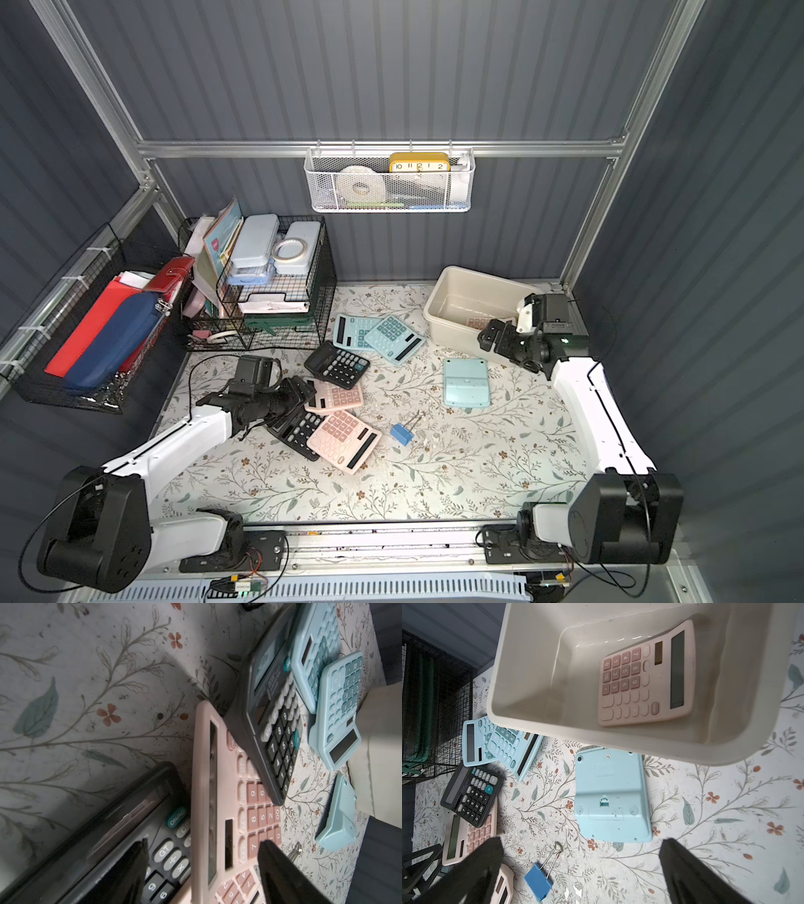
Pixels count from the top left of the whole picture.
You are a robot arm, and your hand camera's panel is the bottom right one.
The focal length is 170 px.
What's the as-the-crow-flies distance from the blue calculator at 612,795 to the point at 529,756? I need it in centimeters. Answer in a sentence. The distance of the blue calculator at 612,795 from the point at 529,756 is about 18.6 centimeters.
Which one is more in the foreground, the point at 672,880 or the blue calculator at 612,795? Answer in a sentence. Comparing the point at 672,880 with the blue calculator at 612,795, the nearer to the camera is the point at 672,880.
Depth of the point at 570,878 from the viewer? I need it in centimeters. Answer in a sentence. The camera is separated from the point at 570,878 by 31.2 centimeters.
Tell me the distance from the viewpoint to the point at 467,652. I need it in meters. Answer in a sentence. The camera sees the point at 467,652 at a depth of 0.447 meters.
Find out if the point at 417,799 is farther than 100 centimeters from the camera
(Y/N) N
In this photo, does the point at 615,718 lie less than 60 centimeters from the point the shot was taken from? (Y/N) Y
